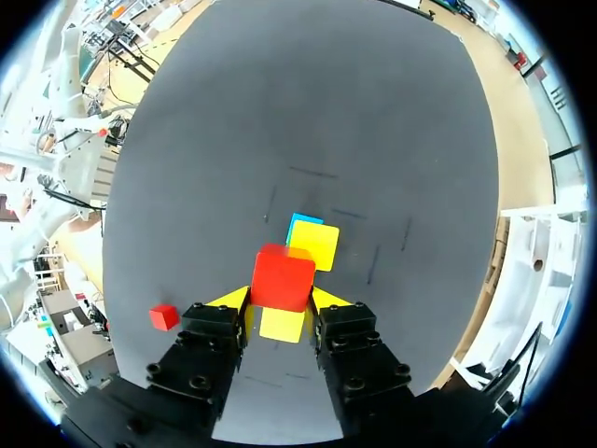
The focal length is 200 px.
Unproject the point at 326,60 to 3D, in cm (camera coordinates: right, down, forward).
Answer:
(5.8, -23.1, 21.7)

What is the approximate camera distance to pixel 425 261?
7.51 inches

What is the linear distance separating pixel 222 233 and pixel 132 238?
18.4cm

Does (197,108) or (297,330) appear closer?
(297,330)

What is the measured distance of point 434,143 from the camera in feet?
0.627

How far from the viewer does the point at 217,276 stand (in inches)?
9.06

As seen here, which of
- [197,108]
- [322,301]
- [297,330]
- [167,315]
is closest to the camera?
[322,301]

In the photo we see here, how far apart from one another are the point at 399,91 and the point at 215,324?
12.39 inches

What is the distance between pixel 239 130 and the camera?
23.2cm

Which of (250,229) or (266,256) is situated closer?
(266,256)

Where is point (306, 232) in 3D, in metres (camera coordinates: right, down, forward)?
(0.013, 0.010, 0.129)

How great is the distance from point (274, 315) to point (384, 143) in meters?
0.216

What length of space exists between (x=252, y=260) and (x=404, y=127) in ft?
0.828

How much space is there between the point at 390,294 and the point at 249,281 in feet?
0.555

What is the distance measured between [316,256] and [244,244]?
4.72 inches

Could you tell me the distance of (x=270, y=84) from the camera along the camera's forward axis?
0.228 metres

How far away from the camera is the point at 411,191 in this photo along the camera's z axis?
0.646 feet

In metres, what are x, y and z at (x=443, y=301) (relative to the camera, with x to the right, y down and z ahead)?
(0.210, 0.113, 0.182)

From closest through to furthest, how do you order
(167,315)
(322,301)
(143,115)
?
1. (322,301)
2. (167,315)
3. (143,115)

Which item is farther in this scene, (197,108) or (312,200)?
(197,108)

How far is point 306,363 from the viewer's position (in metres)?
0.209

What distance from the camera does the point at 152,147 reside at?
257 millimetres

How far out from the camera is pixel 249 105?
23.2 cm
